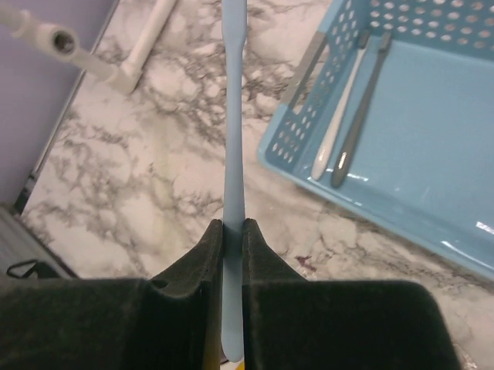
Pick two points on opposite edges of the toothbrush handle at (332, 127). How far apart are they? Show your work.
True span ≈ 16.2 cm
Edge pixels: (315, 179), (359, 49)
Span in the image = √((359 - 315)² + (179 - 49)²) = 137 px
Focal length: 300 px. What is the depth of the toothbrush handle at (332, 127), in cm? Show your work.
Distance = focal length × true span / span in the image = 300 × 16.2 / 137 = 35.5 cm
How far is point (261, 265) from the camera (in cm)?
8.8
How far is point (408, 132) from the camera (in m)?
0.32
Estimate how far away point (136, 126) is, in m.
0.49
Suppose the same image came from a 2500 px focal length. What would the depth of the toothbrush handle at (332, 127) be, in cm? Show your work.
Distance = focal length × true span / span in the image = 2500 × 16.2 / 137 = 295.6 cm
